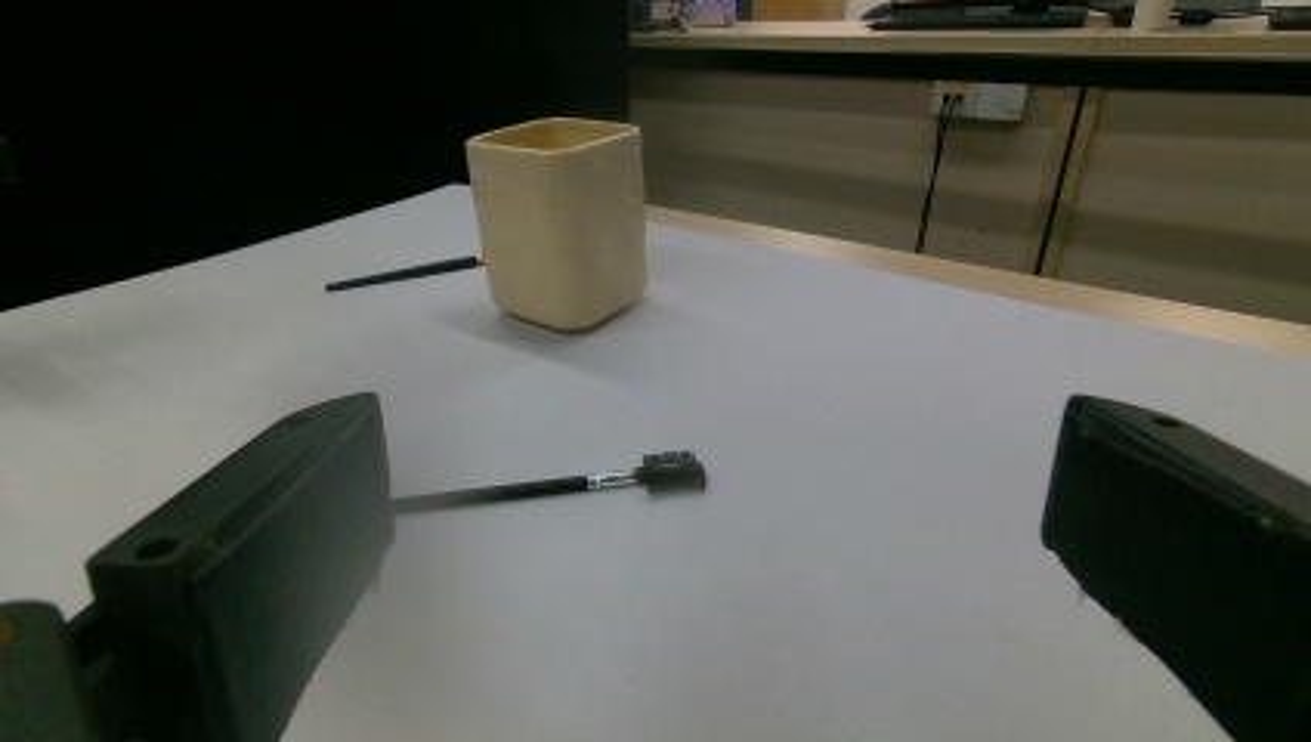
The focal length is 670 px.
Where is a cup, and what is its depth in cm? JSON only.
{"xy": [558, 183], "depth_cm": 35.8}
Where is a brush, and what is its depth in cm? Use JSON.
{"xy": [672, 471], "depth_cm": 28.6}
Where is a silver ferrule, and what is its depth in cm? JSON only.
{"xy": [607, 480], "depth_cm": 28.7}
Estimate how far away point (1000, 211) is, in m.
1.381
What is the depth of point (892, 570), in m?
0.238
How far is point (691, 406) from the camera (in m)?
0.335
